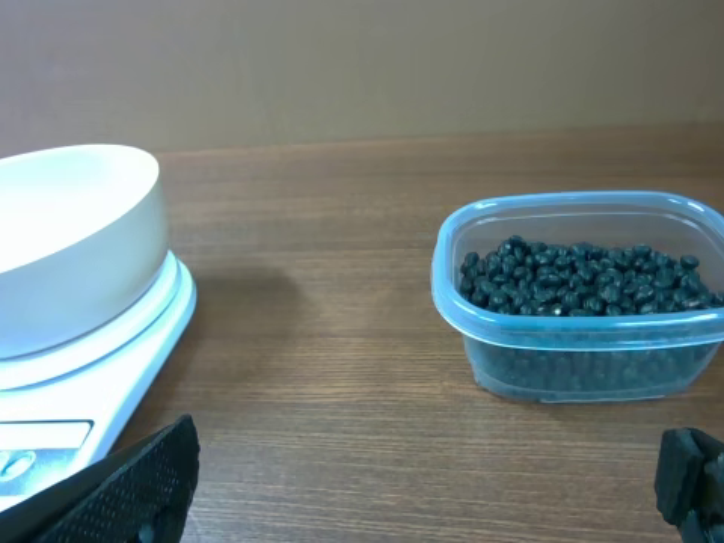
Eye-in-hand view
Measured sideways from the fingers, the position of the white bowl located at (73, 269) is 18.3 cm to the left.
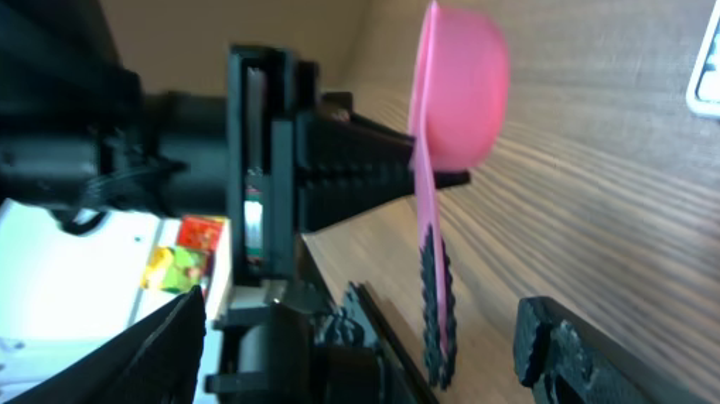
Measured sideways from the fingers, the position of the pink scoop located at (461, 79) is 3.4 cm to the right.
